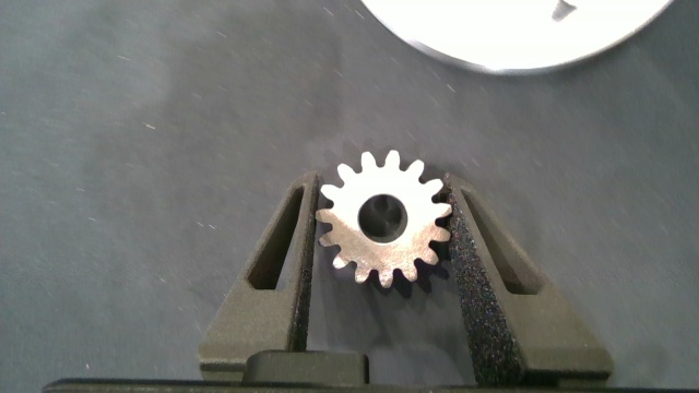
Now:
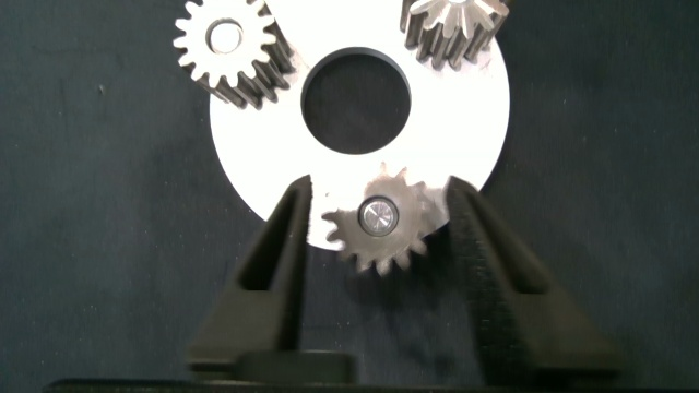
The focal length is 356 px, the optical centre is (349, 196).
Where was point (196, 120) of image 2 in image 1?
out of view
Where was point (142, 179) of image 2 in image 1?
out of view
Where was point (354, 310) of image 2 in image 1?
[478, 149]
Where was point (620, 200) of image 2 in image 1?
out of view
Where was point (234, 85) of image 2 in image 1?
out of view
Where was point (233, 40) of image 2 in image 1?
out of view
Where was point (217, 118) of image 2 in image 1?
out of view
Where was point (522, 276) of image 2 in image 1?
on the gripper
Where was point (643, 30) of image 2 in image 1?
out of view
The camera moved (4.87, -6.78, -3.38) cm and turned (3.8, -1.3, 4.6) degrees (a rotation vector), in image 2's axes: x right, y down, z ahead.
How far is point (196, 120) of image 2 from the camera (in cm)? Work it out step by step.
Match in image 1: out of view, so can't triangulate
Depth by eye ≈ 17.8 cm
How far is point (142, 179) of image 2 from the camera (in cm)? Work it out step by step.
Match in image 1: out of view, so can't triangulate
Depth by eye ≈ 17.7 cm
